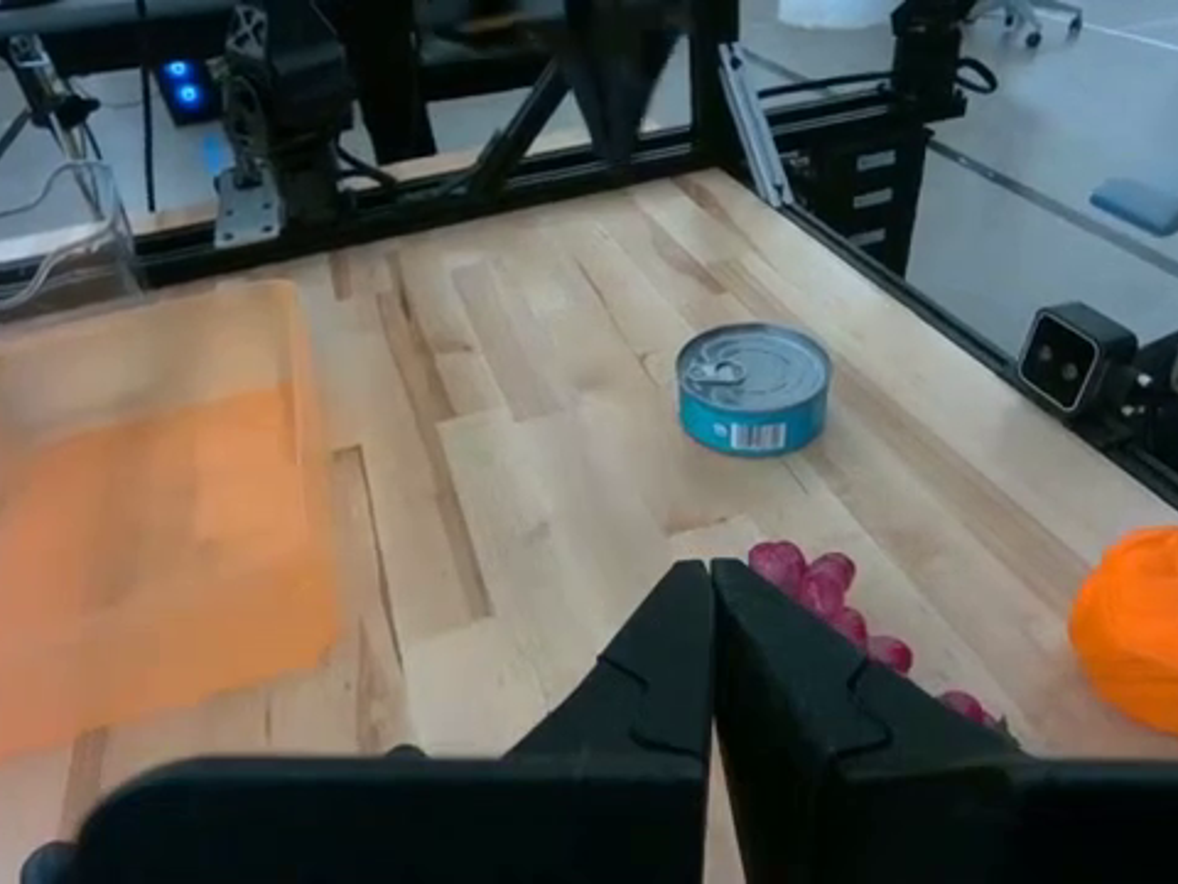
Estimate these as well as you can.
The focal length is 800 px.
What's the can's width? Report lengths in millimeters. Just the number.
78
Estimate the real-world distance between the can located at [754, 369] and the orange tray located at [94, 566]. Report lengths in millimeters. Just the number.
358
